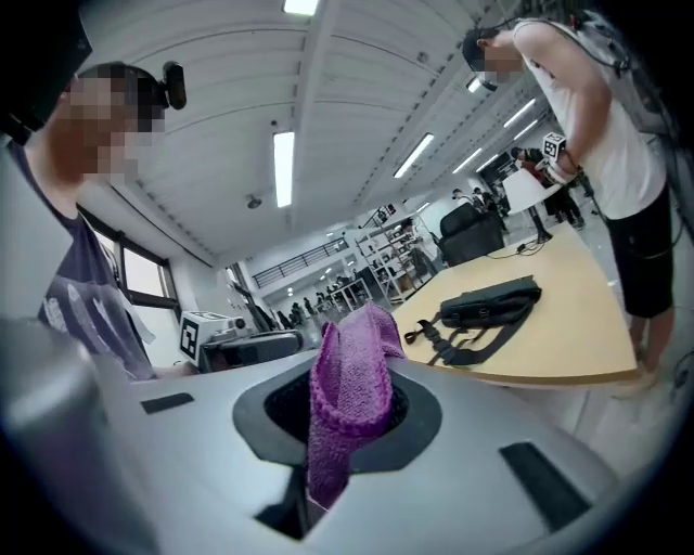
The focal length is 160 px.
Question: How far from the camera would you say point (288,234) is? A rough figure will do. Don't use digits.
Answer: three hundred sixty centimetres

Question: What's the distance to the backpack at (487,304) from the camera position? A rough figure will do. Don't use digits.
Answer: thirty-seven centimetres

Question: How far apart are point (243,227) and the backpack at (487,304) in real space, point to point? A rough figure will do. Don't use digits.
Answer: three hundred forty-six centimetres

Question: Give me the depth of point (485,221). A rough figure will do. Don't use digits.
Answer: ninety-five centimetres

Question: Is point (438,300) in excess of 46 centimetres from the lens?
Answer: yes

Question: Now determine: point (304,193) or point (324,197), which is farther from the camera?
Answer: point (324,197)

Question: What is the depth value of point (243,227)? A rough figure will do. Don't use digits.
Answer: two hundred seventy-six centimetres

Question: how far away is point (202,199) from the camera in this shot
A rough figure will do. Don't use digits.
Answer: one hundred seventy-one centimetres

